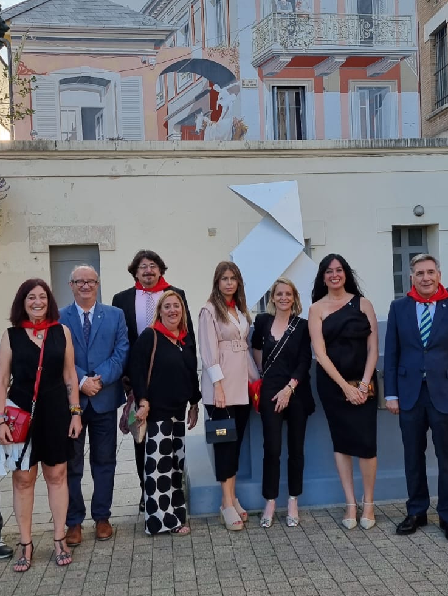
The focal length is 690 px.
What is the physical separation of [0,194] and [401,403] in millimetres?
8628

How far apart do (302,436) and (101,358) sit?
58.6 inches

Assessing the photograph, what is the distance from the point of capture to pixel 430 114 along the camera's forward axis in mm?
19431

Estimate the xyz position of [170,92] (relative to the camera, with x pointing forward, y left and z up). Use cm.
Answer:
(1938, 149, 576)

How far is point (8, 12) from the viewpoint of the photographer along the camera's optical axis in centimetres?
1901

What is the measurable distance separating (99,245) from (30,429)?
775 cm

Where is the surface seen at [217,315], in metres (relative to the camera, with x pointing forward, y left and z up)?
(4.80, 0.04, -0.12)

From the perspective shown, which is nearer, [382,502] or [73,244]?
[382,502]

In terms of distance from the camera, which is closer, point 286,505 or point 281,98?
point 286,505

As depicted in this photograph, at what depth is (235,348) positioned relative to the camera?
15.6 ft

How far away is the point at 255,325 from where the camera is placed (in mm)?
4966

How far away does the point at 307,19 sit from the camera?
62.1ft

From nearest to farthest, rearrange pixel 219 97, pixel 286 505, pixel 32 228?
pixel 286 505 < pixel 32 228 < pixel 219 97

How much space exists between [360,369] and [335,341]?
0.86 feet

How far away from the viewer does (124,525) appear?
16.5 ft

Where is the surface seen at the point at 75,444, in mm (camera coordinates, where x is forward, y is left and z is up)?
(4638, 983, -971)

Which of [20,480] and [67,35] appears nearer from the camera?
[20,480]

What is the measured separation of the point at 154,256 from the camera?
16.9ft

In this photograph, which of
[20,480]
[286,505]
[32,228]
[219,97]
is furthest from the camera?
[219,97]

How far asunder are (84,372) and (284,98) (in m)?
15.9

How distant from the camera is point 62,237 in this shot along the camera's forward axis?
11692 millimetres

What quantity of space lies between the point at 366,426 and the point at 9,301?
8.27 meters

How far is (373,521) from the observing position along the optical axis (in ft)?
15.4
